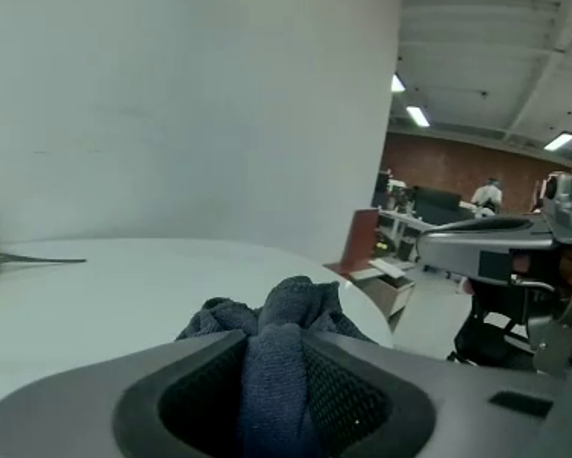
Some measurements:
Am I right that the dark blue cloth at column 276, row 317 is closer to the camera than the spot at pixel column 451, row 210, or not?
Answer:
Yes
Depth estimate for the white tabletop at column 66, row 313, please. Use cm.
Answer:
About 20.0 centimeters
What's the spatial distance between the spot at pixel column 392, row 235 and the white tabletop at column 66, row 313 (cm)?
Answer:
About 358.7 centimeters
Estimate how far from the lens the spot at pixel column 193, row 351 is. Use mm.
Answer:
About 80 millimeters
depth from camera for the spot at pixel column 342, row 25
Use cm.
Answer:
About 76.2 centimeters
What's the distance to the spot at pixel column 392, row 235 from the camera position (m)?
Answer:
About 3.278 meters
